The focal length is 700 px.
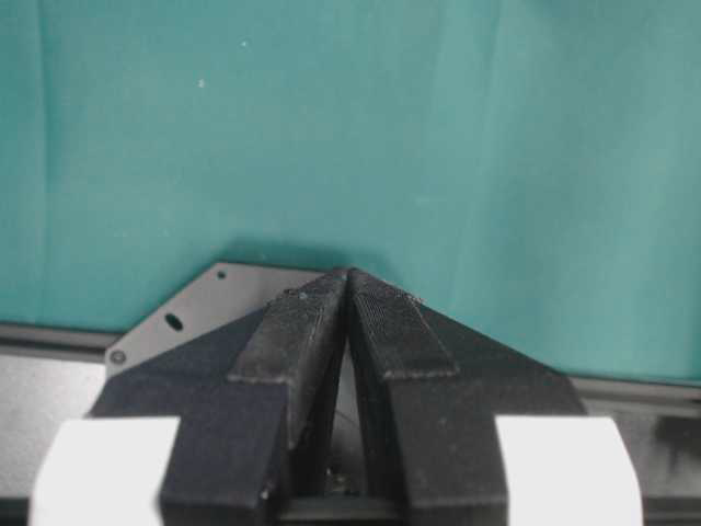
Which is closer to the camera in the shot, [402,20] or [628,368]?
[402,20]

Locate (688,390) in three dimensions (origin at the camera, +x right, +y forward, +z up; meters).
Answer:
(0.221, 0.437, -0.084)

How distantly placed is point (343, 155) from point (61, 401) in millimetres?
230

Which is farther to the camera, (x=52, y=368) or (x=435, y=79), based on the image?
(x=52, y=368)

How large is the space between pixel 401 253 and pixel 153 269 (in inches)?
5.67

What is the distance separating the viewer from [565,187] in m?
0.399

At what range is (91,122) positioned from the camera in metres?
0.380

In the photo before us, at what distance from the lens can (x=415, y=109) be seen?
0.384 meters

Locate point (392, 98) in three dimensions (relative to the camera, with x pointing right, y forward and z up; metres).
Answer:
(0.030, 0.382, 0.087)

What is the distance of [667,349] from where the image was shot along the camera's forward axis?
16.92 inches

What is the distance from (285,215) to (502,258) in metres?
0.129

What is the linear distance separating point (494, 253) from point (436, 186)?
5.4 cm

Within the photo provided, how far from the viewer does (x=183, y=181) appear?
39.1cm

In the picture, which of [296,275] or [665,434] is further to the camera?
[665,434]

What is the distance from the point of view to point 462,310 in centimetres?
41.8

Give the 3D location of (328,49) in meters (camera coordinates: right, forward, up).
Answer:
(-0.005, 0.373, 0.111)

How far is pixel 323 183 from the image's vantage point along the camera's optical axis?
0.394 meters

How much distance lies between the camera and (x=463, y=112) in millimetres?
385

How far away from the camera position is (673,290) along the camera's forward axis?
419 millimetres

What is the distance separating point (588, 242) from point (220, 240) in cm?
21.5

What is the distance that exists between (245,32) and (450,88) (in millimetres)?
114
